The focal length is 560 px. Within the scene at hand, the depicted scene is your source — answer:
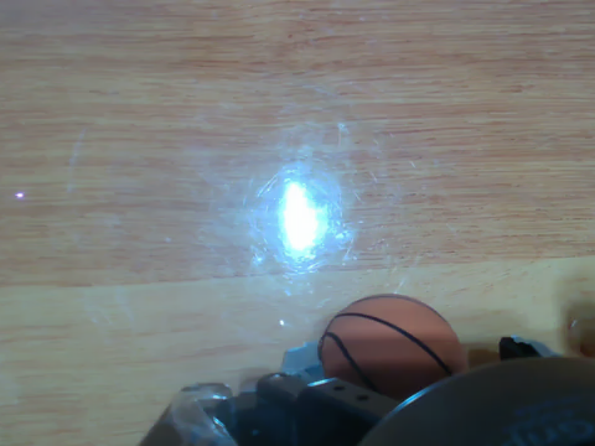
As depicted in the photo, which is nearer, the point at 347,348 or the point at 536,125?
the point at 347,348

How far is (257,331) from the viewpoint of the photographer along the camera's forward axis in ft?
0.855

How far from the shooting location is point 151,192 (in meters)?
0.269

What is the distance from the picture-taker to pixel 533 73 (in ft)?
0.889

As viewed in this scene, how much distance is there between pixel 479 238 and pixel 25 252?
8.40 inches

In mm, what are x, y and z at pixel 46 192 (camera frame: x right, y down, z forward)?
(-119, -14, 271)

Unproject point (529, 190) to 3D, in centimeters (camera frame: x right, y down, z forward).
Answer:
(11.0, -1.6, 26.5)

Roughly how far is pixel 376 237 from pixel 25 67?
18.9 centimetres

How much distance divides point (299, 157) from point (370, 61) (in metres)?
0.059

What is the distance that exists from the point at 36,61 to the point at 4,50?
1.7cm

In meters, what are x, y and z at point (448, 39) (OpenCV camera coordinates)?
(0.074, -0.090, 0.274)

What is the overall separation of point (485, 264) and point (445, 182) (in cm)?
4.3

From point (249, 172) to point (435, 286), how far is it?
103mm

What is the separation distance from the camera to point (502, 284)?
260 mm

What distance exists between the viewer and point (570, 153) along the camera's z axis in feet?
0.873

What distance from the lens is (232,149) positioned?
271mm

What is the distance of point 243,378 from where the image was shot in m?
0.258

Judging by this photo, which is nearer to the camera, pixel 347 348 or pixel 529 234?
pixel 347 348

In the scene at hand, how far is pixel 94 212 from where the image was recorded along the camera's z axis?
26.9 centimetres

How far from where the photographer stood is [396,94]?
0.891 ft
